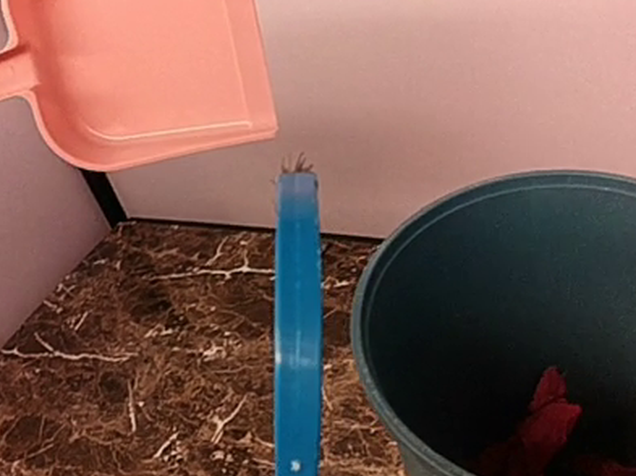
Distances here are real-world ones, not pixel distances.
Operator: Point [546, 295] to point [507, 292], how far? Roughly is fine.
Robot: 3 cm.
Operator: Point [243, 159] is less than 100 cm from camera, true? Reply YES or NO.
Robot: YES.
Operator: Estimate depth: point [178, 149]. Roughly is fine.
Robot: 29 cm.
